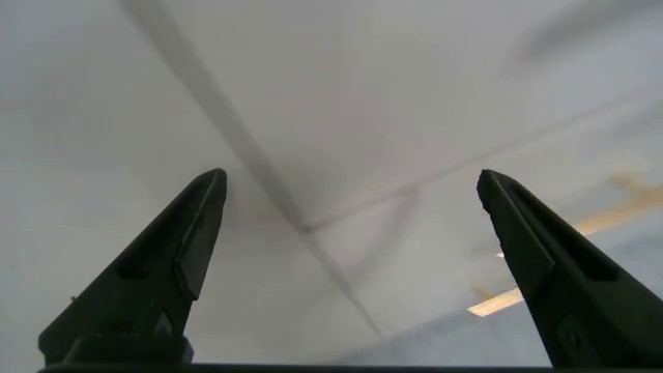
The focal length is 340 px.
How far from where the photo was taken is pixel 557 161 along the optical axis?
267 mm

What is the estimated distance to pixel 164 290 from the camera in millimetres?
80

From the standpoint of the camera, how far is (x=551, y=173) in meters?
0.276

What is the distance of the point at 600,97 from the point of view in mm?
221

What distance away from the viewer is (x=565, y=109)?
216 mm

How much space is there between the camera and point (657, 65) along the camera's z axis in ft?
0.713
